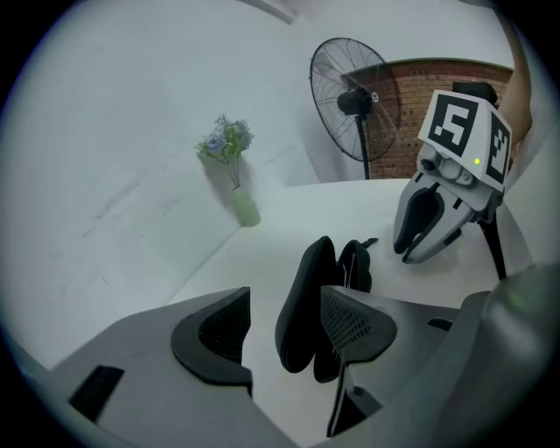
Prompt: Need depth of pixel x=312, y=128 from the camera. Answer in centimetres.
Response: It's roughly 73.9cm from the lens.

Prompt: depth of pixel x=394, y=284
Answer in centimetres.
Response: Estimated at 14.0cm.

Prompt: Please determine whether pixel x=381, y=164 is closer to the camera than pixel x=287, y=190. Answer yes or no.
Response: No

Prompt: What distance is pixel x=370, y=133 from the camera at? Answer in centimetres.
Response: Somewhere near 75.9cm.

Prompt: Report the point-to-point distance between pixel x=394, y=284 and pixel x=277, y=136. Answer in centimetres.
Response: 63.9cm

